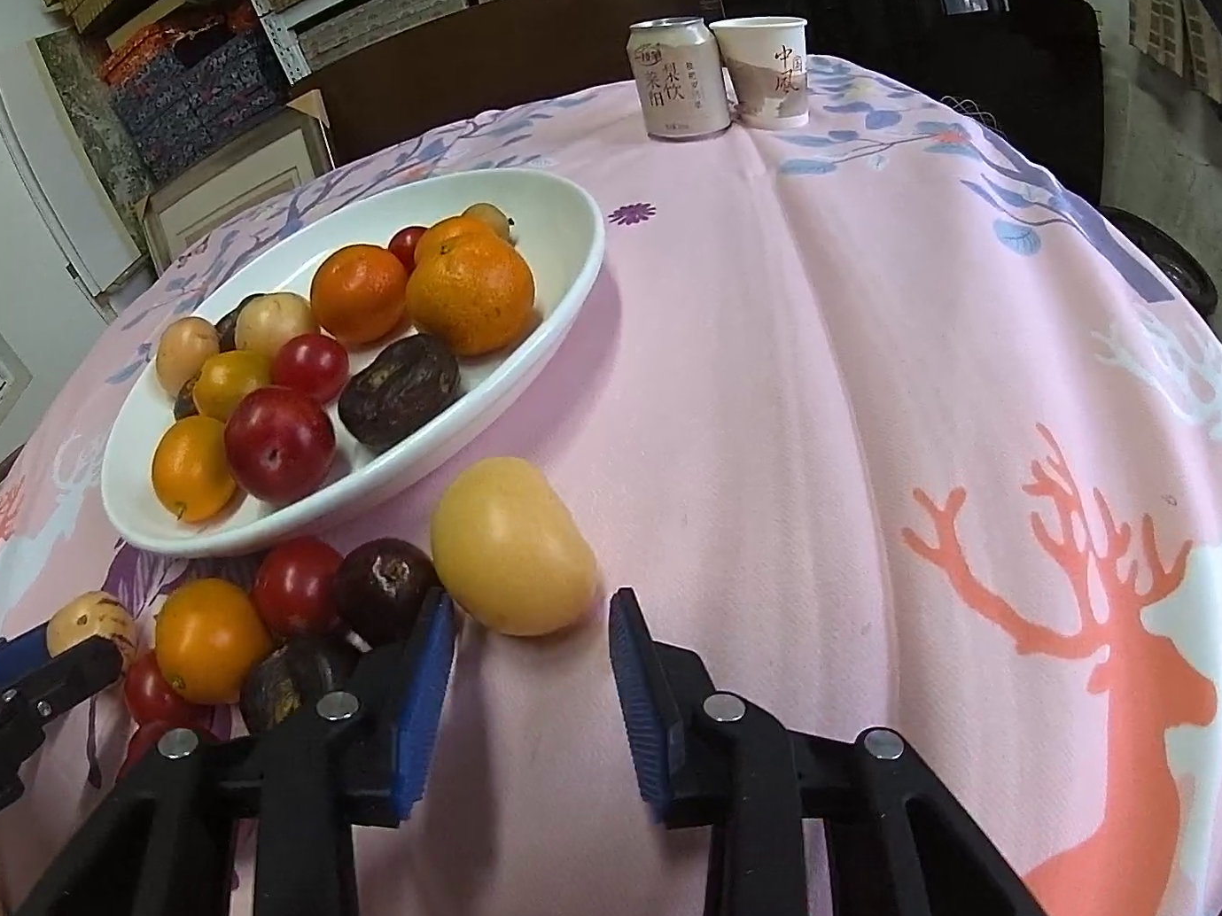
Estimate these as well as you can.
**which is nearer, the orange kumquat or the paper cup**
orange kumquat

**distance from camera to the pale yellow fruit? Use centimetres. Number only.**
11.5

**Does a 5 cm opening suffice to grasp the pale yellow fruit across its width? Write 1 for yes and 0 for no.**
1

**Between the drink can and the white oval plate, which is further from where the shot was taken?**
drink can

